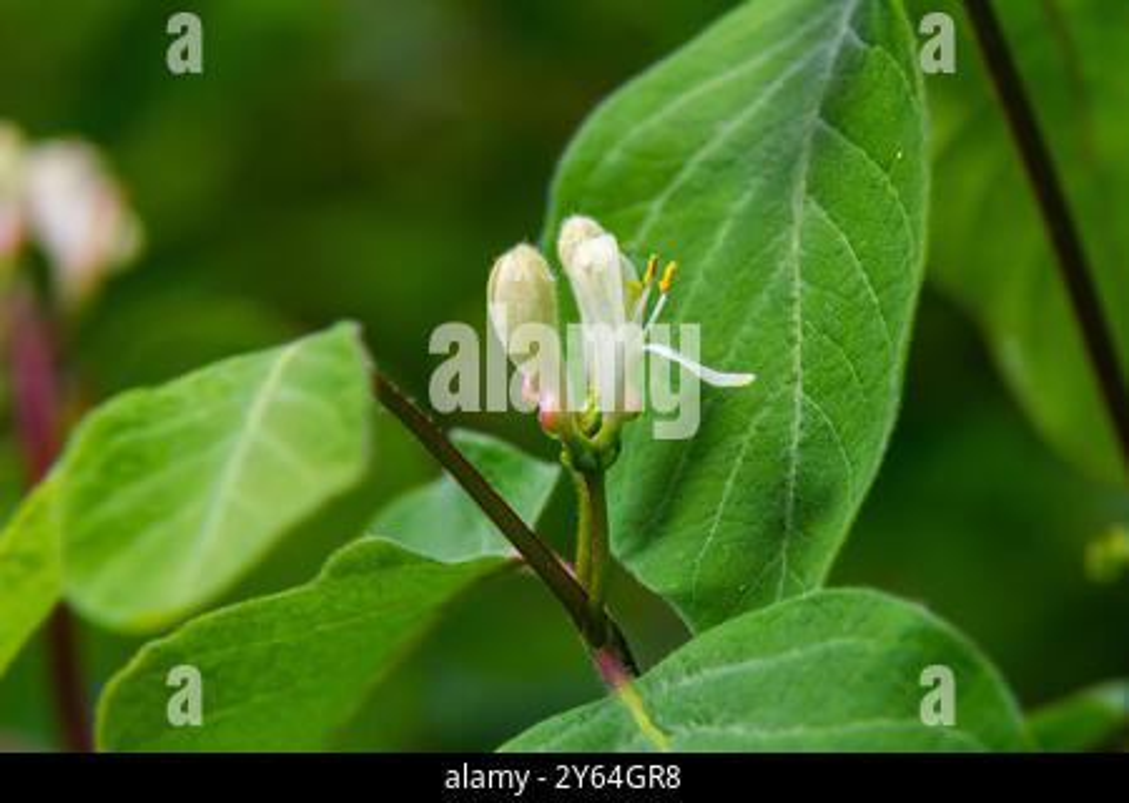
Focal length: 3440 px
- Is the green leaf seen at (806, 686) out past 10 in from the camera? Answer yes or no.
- no
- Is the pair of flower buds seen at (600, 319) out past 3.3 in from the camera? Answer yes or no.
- yes
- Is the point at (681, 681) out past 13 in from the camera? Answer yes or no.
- no
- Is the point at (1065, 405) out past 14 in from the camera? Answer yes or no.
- no
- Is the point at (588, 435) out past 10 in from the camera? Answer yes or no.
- no
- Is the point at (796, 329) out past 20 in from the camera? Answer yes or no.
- no
